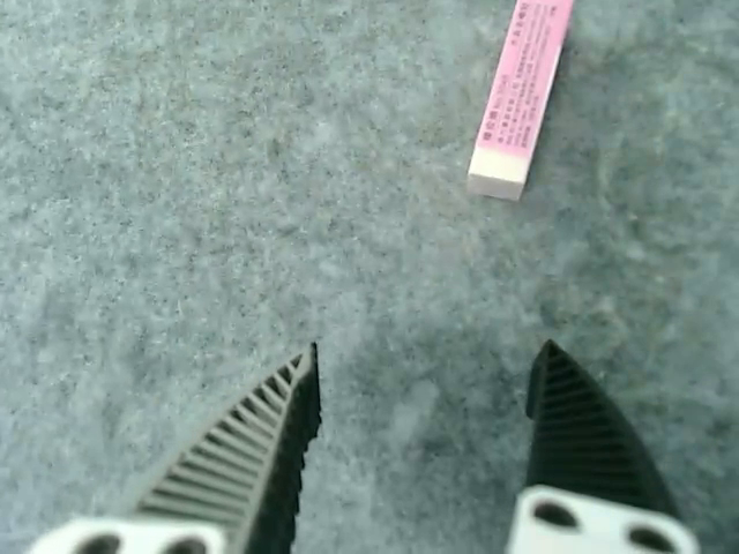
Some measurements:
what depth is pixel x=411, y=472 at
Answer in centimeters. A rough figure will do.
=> about 14 cm
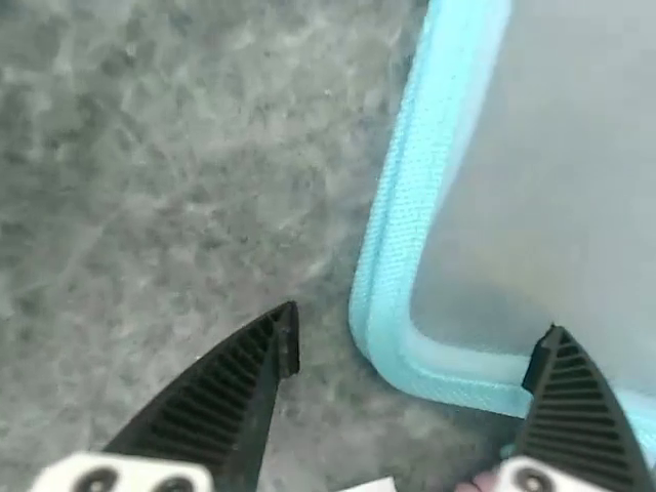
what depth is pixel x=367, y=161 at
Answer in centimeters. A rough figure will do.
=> about 13 cm
